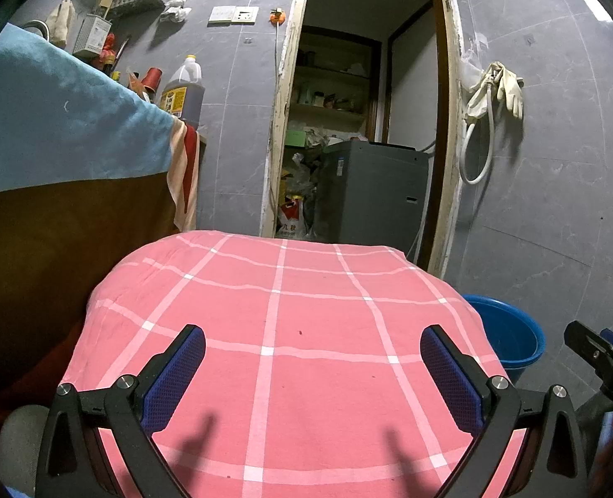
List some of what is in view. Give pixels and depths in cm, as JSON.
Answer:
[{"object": "pink checked cloth", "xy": [276, 347], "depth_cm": 19.3}]

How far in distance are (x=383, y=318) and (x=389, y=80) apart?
7.120 feet

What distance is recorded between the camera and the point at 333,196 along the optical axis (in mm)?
1354

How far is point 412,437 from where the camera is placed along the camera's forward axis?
4.66 inches

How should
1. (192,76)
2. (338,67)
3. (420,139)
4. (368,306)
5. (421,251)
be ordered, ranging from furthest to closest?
(338,67)
(420,139)
(421,251)
(192,76)
(368,306)

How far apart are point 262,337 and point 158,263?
0.173 meters

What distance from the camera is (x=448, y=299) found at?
295 millimetres

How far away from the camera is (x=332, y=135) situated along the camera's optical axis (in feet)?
6.589

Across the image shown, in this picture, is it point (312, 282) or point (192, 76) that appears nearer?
point (312, 282)

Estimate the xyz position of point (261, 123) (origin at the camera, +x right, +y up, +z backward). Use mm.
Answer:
(-144, 400, -739)

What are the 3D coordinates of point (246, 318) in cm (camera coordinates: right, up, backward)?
(-5.5, -6.3, -22.4)

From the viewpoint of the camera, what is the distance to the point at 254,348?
0.188 m

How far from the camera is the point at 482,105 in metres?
0.679

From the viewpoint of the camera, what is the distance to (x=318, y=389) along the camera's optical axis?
0.157 meters

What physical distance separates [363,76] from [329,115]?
50.4 centimetres

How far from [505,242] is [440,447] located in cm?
91.8

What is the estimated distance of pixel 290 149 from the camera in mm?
1834

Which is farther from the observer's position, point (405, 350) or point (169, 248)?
point (169, 248)
